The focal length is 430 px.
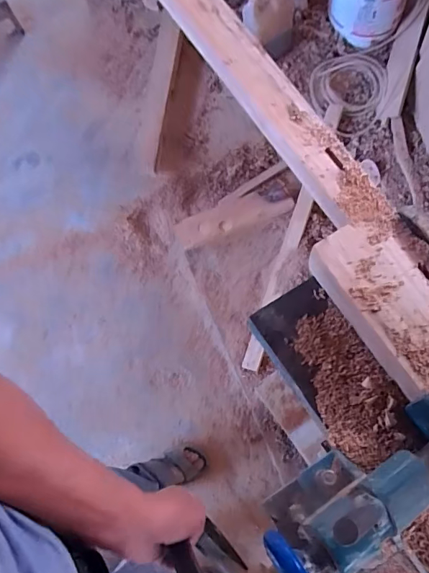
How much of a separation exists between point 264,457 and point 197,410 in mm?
260

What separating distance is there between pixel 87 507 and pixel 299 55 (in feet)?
6.297

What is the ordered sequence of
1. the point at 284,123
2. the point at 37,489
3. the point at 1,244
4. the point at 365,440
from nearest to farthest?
the point at 37,489
the point at 365,440
the point at 284,123
the point at 1,244

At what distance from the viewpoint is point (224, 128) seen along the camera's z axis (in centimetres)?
174.8

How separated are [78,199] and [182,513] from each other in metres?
1.356

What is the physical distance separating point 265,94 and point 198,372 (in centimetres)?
94.6

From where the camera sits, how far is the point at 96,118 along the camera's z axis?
1792mm

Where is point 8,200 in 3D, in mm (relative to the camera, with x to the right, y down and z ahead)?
(-672, -259, 1713)

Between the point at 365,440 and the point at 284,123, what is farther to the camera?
the point at 284,123

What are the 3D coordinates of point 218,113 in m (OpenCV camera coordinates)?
(0.054, -0.620, 1.785)

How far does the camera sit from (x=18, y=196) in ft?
5.576

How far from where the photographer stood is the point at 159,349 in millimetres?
1463

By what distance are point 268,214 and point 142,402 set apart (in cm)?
77.1

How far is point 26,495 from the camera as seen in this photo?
383 millimetres

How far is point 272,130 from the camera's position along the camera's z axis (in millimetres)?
632

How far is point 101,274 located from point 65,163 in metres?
0.387

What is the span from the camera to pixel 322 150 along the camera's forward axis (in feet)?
1.915

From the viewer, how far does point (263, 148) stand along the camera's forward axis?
168.0 cm

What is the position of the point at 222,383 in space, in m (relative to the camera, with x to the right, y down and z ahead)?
(0.044, 0.332, 1.365)

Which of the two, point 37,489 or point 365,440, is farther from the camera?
point 365,440

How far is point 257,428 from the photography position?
4.195 feet

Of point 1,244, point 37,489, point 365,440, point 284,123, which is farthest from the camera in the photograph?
point 1,244
